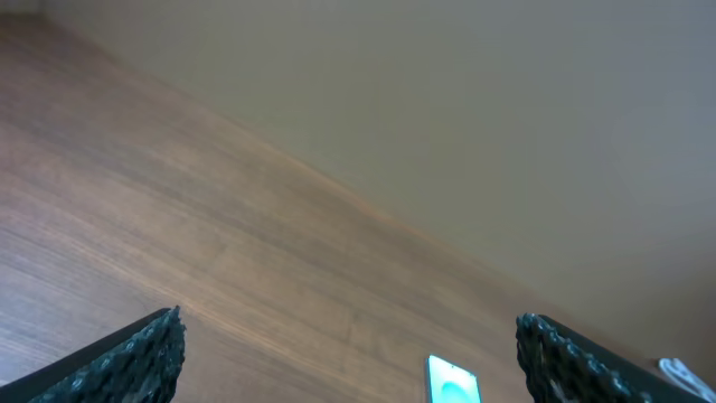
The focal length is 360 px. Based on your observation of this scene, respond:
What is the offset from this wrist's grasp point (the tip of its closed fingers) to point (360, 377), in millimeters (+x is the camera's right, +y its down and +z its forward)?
(3, 139, 260)

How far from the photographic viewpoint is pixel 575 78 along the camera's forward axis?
540mm

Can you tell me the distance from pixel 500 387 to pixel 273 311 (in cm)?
30.4

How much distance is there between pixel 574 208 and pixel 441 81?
33.1 centimetres

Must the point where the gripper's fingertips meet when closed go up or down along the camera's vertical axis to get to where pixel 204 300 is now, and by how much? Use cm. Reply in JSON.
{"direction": "down", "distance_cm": 5.6}

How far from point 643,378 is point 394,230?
0.568 meters

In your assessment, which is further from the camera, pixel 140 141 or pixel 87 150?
pixel 140 141

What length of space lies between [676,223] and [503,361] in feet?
1.388

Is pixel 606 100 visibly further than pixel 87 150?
Yes

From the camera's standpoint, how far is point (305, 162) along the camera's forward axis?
0.649 m

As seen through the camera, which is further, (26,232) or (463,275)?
(463,275)

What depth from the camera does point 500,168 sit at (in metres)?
0.618

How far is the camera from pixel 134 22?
570 mm

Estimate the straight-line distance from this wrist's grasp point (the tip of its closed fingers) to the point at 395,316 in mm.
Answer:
380

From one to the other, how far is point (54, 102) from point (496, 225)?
68.4 cm

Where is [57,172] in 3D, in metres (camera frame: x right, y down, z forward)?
(-0.300, -0.029, 0.357)

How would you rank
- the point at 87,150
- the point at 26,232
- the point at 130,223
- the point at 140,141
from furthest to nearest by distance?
the point at 140,141, the point at 87,150, the point at 130,223, the point at 26,232

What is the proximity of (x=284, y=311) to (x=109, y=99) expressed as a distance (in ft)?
1.281

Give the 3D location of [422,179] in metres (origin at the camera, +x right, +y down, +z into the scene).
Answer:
(0.112, -0.040, 0.643)

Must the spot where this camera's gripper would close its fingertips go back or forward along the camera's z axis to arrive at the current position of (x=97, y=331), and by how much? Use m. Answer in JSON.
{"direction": "forward", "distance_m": 0.169}

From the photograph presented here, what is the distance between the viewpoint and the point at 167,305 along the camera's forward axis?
30.9 centimetres

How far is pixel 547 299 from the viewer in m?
0.734

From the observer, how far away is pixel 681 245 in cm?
64.9

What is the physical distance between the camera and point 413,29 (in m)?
0.533

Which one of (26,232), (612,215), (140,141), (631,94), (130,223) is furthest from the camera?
(612,215)

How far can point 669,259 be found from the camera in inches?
26.16

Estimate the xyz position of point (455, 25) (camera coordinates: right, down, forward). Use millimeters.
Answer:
(141, -258, 525)
